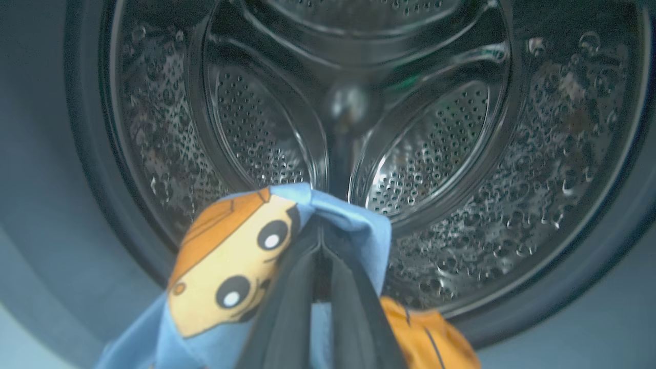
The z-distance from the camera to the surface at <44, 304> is 116 mm.
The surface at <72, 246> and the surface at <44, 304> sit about 31 mm from each other.
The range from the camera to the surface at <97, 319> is 132 mm.
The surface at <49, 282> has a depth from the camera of 120 mm.
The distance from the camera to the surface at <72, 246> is 134 mm.
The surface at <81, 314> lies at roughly 127 mm from the camera.
